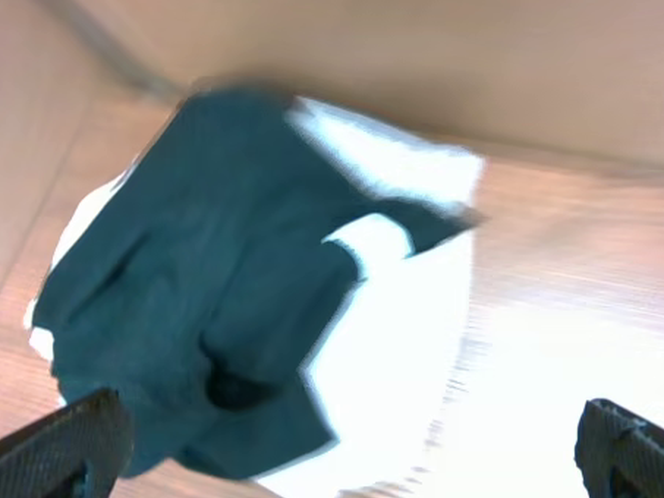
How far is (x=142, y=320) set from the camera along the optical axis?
0.866ft

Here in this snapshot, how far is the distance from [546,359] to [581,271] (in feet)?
0.247

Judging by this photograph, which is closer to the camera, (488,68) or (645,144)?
(488,68)

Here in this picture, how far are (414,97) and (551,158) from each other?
0.431ft

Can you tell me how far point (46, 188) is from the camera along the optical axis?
1.572 ft

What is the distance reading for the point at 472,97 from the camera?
0.352 meters

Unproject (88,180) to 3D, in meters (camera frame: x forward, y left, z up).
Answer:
(0.477, 0.239, 0.067)

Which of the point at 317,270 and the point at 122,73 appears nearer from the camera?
the point at 317,270

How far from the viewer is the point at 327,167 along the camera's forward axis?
0.917 feet

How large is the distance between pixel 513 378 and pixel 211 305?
0.753ft

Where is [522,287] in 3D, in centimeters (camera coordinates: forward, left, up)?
(36.7, -15.0, -3.0)

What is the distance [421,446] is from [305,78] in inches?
11.98

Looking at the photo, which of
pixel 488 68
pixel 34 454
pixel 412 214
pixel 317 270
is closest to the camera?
pixel 34 454

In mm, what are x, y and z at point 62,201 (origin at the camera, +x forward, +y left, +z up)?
(476, 264, 47)

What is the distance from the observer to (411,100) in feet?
1.253

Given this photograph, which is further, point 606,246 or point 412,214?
point 606,246

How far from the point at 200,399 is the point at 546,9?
0.277 metres

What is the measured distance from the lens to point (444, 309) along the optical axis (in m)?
0.355

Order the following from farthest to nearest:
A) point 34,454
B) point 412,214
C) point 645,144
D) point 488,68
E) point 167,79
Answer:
point 167,79
point 645,144
point 488,68
point 412,214
point 34,454

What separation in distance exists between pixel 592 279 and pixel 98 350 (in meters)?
0.345

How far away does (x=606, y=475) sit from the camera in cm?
8.3

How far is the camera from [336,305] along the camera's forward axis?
241 mm

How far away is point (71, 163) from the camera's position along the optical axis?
0.489 m
